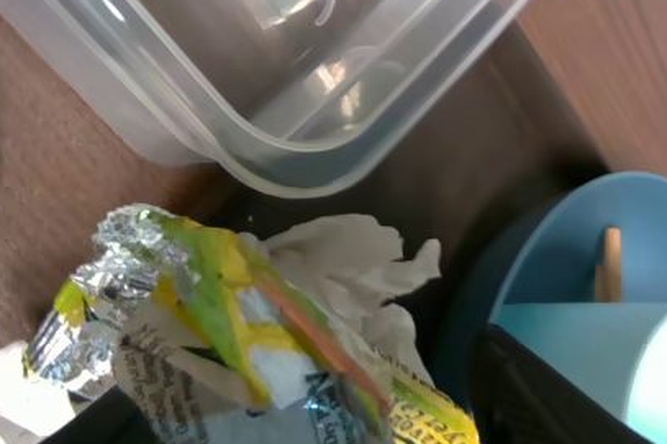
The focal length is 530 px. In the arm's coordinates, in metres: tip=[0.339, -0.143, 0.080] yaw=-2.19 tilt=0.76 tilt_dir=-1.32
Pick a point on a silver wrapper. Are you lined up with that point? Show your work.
Silver wrapper: pixel (68, 356)
Going straight down, the gripper lands at: (188, 295)
Offset right in the image ≈ -0.038 m
Offset up in the image ≈ -0.006 m
Image right, in the arm's axes = (cos(yaw), sin(yaw)) = (cos(-2.19), sin(-2.19)) = (-0.580, -0.814)
Image up, in the arm's axes = (-sin(yaw), cos(yaw)) = (0.814, -0.580)
Move = offset right × image right + offset up × image up = -0.038 × (-0.580, -0.814) + (-0.006) × (0.814, -0.580) = (0.017, 0.034) m
Goal = tip + move = (0.339, -0.143) + (0.017, 0.034) = (0.356, -0.109) m
Length of the move = √(0.017² + 0.034²) = 0.038 m
Lined up (within 0.02 m)? 0.038 ≥ 0.02, so no
